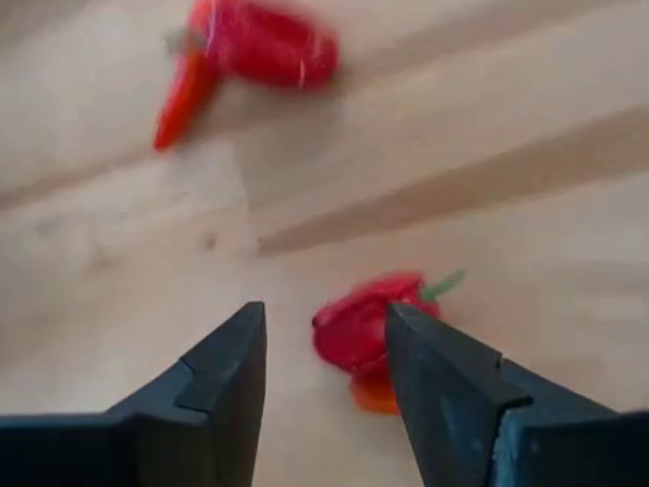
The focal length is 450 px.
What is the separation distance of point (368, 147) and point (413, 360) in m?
0.07

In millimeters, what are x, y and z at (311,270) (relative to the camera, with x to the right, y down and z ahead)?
(-4, 9, 143)

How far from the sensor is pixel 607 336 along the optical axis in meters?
0.12

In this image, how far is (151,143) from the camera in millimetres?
157

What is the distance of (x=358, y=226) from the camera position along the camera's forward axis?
13.9 cm

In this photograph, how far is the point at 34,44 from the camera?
169mm

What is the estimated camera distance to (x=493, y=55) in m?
0.13

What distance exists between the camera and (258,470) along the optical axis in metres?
0.15

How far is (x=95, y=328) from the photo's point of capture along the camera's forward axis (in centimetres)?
16.5

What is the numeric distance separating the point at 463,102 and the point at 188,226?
0.312 feet

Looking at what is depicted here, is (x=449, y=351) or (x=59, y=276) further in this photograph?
(x=59, y=276)

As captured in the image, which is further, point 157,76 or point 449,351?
point 157,76

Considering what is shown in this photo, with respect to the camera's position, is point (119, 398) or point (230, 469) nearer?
point (230, 469)

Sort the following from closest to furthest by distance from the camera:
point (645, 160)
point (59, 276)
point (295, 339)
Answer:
point (645, 160) → point (295, 339) → point (59, 276)

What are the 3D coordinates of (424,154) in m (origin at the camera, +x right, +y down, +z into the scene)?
(0.029, -0.026, 0.134)

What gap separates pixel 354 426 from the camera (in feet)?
0.46

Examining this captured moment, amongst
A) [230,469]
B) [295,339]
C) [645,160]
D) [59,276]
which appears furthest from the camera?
[59,276]

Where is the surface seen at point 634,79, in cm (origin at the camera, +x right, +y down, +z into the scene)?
(7.9, -4.2, 12.1)

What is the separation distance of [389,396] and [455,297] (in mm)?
34

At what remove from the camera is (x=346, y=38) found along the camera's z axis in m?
0.14

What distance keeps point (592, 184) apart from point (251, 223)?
0.321 feet

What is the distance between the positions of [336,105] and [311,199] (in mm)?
30

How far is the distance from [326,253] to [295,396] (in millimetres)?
47
